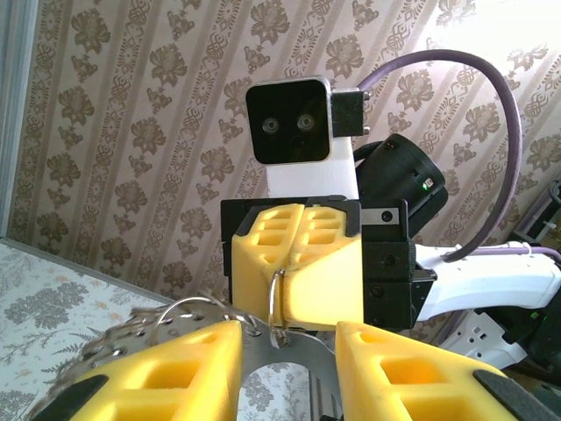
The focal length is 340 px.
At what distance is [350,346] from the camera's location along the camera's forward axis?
0.249ft

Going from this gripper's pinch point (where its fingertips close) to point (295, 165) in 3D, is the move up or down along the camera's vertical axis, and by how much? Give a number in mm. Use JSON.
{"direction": "up", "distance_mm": 59}

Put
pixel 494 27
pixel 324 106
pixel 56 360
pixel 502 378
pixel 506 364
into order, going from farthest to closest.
pixel 494 27
pixel 56 360
pixel 506 364
pixel 324 106
pixel 502 378

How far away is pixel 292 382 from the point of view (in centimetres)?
64.4

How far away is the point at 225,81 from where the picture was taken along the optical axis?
0.612 m

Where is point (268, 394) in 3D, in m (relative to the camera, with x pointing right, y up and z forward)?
(-0.026, -0.323, 0.598)

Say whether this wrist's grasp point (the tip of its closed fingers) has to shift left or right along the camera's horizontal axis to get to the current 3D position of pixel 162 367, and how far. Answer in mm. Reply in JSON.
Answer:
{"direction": "left", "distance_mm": 27}

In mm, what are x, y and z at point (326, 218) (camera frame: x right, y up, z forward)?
(19, -3, 150)

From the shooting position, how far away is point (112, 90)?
0.624 metres

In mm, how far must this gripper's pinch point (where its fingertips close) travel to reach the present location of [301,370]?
653

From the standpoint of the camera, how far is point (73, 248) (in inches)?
29.35

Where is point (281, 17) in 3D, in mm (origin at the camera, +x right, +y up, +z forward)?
(-3, 327, 574)

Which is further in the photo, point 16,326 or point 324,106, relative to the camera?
point 16,326

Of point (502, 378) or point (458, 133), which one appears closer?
point (502, 378)

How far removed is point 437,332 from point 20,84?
3.286ft

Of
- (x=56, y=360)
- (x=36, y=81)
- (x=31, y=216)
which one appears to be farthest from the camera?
(x=31, y=216)

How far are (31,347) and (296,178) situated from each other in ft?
1.771

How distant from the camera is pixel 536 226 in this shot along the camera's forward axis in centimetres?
66.4

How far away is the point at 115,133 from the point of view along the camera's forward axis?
2.138 ft

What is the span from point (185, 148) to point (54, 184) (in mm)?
290

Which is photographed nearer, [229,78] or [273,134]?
[273,134]

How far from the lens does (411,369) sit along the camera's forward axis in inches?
2.82

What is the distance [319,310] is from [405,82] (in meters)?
0.597

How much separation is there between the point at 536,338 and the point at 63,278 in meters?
0.749

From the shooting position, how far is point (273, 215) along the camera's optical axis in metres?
0.157

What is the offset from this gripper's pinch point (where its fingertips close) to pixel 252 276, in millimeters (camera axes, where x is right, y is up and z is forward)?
(-13, 12, 24)

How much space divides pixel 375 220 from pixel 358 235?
66 millimetres
